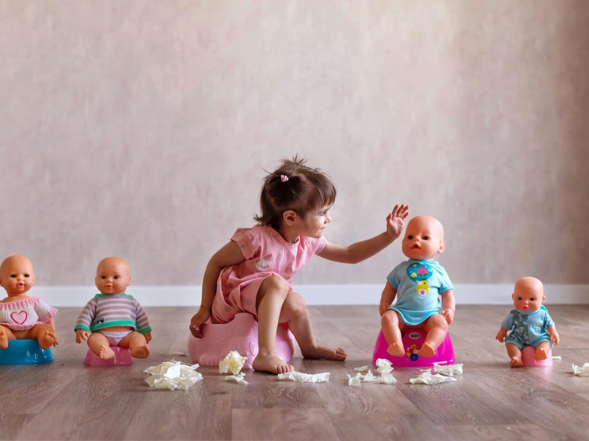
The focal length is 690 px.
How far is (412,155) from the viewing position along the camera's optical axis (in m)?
3.68

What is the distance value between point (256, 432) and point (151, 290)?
238 cm

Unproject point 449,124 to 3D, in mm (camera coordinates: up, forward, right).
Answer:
(509, 3701, 822)

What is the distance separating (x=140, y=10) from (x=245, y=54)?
1.90 feet

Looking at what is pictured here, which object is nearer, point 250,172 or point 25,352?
point 25,352

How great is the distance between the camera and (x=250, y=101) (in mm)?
3605

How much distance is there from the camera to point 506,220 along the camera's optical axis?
3.73 meters

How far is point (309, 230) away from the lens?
1969 mm

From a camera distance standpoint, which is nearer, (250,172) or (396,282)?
(396,282)

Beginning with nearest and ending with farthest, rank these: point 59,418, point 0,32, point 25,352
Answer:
point 59,418 < point 25,352 < point 0,32

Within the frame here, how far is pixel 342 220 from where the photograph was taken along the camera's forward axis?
365cm

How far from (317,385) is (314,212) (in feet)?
1.71

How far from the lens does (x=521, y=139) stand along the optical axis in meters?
3.73

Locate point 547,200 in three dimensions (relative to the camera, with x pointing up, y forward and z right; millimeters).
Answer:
(110, 3741, 1354)

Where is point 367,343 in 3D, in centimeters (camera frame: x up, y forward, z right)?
(-42, 236, 25)

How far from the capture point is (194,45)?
358 cm

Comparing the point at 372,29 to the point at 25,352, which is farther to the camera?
the point at 372,29

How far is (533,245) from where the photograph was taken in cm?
374

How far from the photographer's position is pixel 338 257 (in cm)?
218

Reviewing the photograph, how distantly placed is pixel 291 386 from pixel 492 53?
104 inches

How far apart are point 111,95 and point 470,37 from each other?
1.90 meters

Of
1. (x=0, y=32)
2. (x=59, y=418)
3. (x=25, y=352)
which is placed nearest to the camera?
(x=59, y=418)

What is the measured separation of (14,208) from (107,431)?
2544 mm
